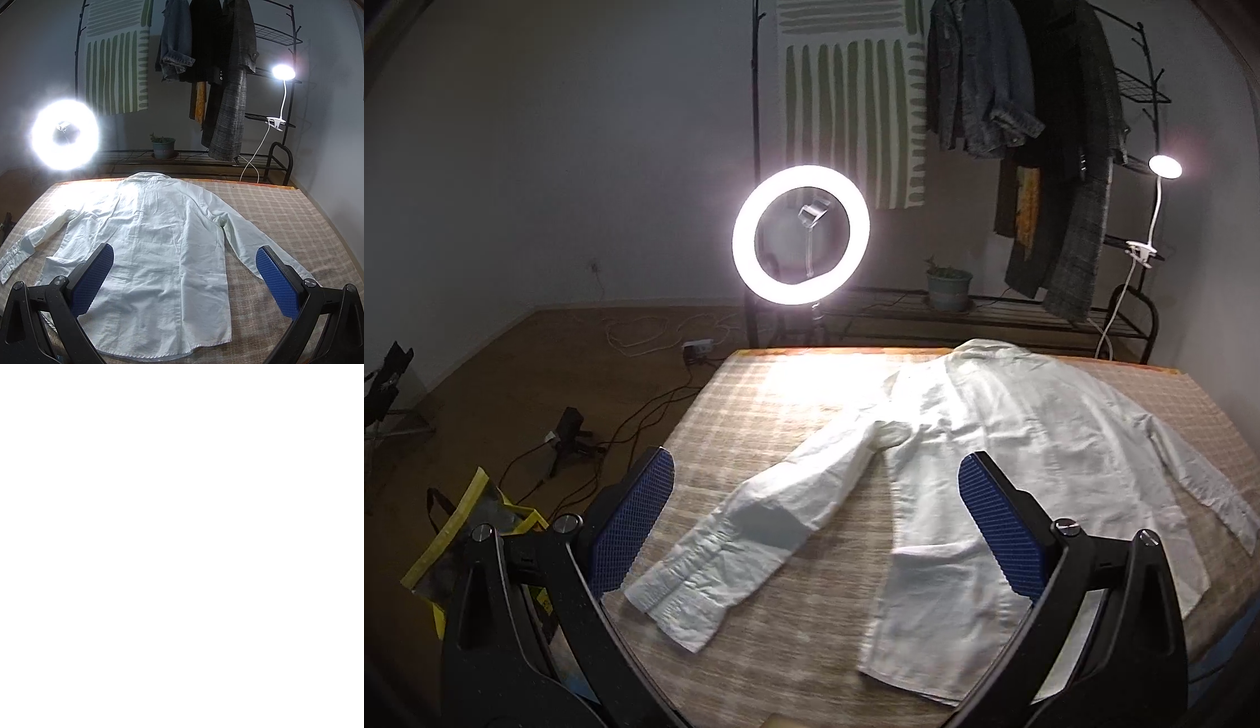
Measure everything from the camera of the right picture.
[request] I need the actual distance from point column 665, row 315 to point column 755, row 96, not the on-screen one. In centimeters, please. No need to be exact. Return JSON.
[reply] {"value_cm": 118}
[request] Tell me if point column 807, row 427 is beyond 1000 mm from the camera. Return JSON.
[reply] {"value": false}
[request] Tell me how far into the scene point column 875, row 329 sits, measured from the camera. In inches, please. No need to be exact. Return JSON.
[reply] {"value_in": 41}
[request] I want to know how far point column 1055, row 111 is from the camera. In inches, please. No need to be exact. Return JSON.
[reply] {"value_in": 20}
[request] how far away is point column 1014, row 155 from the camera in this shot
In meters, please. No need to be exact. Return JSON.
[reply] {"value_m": 0.66}
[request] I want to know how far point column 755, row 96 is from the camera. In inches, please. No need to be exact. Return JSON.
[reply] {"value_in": 33}
